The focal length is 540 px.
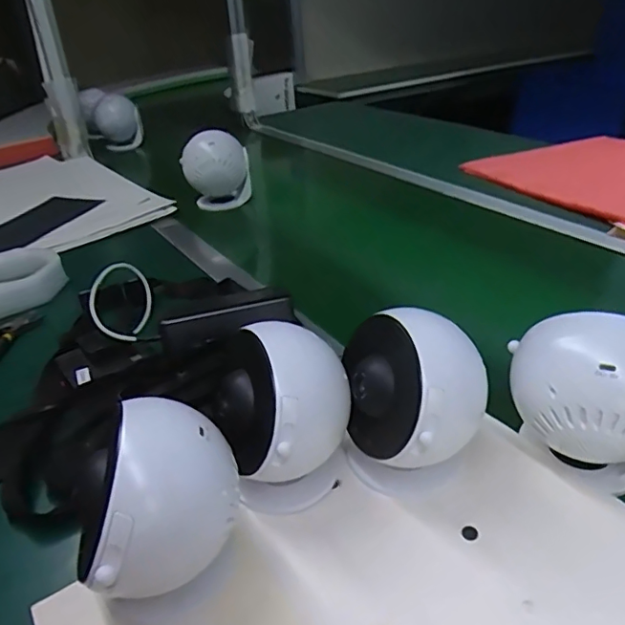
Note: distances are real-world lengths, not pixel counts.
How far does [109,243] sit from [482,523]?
687 millimetres

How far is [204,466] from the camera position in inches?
11.76

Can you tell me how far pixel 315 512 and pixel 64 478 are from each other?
0.665 ft

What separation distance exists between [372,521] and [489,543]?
77 mm

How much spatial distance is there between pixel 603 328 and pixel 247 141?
4.210 feet

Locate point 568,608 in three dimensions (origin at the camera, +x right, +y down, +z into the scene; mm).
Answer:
(146, 169, 308)

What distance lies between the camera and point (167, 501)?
291 mm

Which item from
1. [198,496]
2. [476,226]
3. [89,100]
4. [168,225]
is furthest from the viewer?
[89,100]

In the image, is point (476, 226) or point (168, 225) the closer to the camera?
point (168, 225)

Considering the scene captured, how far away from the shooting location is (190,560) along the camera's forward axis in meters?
0.30

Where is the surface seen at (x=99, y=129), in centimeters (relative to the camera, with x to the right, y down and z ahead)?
(-58.3, -50.2, 148.2)

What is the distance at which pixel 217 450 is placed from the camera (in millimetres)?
307

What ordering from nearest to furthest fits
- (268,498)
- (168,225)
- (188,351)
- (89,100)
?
(268,498) < (188,351) < (168,225) < (89,100)

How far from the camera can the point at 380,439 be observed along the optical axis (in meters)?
0.35

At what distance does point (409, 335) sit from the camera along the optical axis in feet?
1.14

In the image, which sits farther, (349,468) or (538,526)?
(349,468)

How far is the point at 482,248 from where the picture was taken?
130.5 centimetres

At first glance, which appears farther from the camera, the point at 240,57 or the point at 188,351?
the point at 240,57

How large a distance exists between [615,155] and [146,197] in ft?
2.80

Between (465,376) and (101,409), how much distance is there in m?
0.29

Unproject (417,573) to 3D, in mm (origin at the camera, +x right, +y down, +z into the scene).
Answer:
(65, 163, 338)

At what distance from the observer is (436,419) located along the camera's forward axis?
32.9cm

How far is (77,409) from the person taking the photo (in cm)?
45.2
